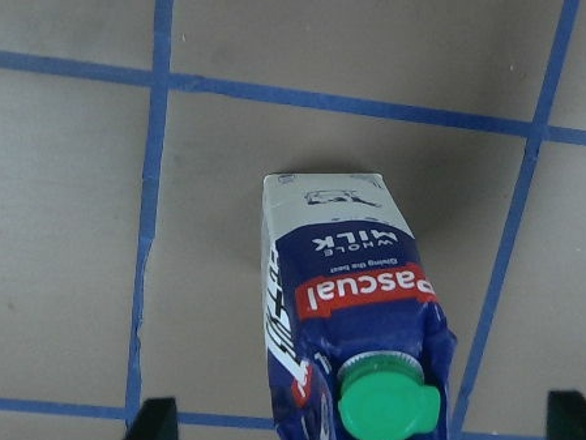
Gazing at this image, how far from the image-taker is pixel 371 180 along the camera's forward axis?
360 mm

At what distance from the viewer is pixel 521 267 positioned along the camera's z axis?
16.24 inches

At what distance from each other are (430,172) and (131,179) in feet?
0.613

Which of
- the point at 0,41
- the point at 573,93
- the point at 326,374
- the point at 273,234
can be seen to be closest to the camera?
the point at 326,374

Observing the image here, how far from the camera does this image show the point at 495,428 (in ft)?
1.518

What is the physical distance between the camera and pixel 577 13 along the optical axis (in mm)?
351

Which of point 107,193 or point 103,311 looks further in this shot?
point 103,311

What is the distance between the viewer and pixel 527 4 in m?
0.348

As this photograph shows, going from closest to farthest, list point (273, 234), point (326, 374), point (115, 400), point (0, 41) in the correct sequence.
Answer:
point (326, 374)
point (273, 234)
point (0, 41)
point (115, 400)

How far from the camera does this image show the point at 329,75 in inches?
14.07

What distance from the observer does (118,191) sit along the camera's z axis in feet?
1.242

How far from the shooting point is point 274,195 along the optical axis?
0.344m

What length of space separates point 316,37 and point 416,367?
20.8 cm

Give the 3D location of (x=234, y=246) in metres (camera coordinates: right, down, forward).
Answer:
(-0.038, 0.017, 0.396)

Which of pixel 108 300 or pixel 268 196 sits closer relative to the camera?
pixel 268 196

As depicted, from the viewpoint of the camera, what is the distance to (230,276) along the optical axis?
40.4 centimetres

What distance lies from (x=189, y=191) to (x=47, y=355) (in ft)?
0.503

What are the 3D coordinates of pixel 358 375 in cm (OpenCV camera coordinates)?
(2.3, 5.3, 21.1)

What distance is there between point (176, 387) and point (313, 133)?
20.4cm

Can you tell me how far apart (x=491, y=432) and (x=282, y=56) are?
0.321 meters

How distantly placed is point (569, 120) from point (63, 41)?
309mm

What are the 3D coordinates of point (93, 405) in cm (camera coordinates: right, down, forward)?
(-13.9, 12.9, 43.6)

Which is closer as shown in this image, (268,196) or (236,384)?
(268,196)
